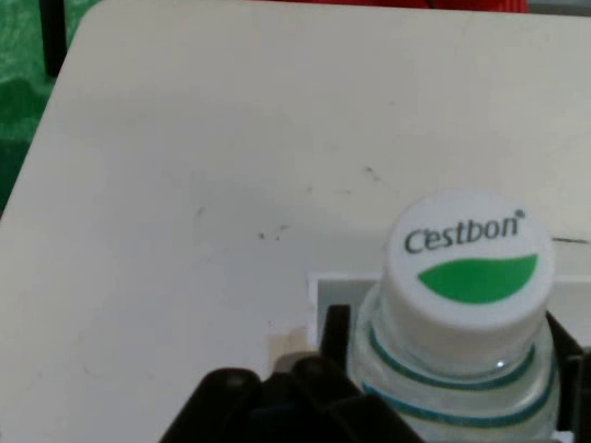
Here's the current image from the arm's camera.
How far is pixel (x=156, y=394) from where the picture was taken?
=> About 311 millimetres.
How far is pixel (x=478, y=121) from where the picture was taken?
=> About 384 millimetres.
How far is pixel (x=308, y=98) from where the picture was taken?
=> About 399 millimetres.
